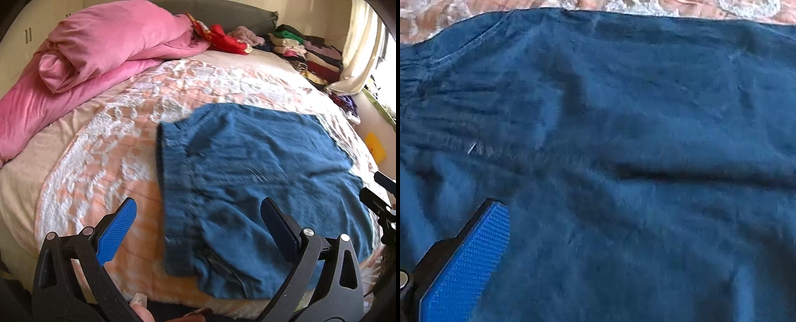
What distance is the spot at <486, 4> from the camera at? No need to be exact.
15 inches
From the camera, how far is the spot at <739, 58>? No need to be exact.
12 inches
please estimate depth for the spot at <646, 92>
No need to be exact.
11 inches
I want to know how far the spot at <586, 51> is from the camera. No need to be exact.
12 inches
i need the depth for the spot at <554, 132>
No need to be exact.
10 inches
